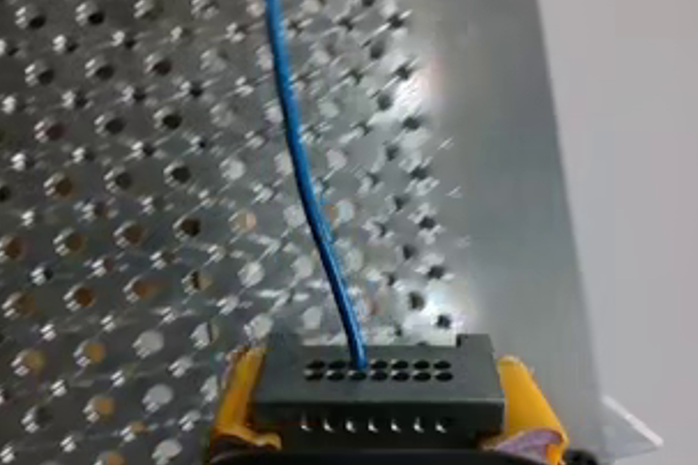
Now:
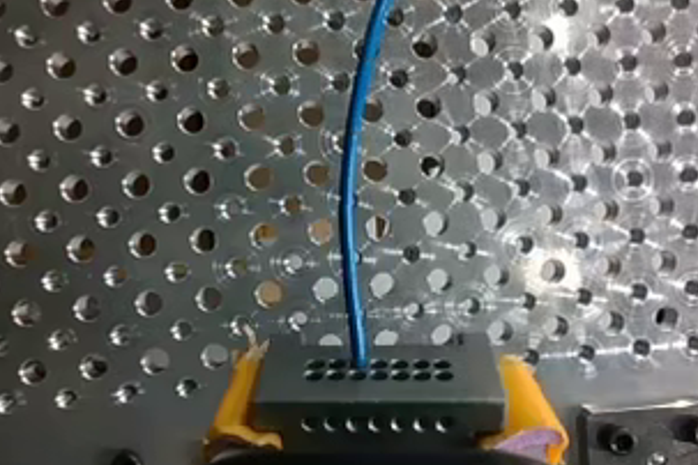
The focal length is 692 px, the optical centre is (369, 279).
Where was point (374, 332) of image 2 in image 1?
[87, 462]
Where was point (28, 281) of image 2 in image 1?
out of view
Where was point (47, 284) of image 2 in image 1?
out of view
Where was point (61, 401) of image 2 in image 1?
out of view
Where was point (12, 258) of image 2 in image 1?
out of view
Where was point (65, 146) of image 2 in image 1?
out of view
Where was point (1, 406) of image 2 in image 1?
out of view
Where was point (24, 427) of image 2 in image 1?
out of view
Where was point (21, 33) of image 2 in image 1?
out of view
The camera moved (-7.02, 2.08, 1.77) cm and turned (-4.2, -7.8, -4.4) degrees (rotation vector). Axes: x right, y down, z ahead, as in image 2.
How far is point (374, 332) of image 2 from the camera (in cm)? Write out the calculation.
Same point in image 1: (87, 462)
Lens distortion: small
With the camera's turn undone = (87, 462) rotated by (4.2, 7.8, 4.4) degrees = (185, 385)
Disparity in x = 185 − 374 = -189 px
Pixels from centre = 185 − 369 = -184 px
Depth = (focal length × move right − pixels from centre × move ahead) / disparity = (692 × (-7.02) − (-184) × 1.77) / (-189) = (-4857.84 − (-325.68)) / (-189) = -4532.16 / (-189) = 24.0 cm
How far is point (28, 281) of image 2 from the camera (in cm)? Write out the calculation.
Same point in image 1: out of view, so can't triangulate
Depth by eye ≈ 23.2 cm
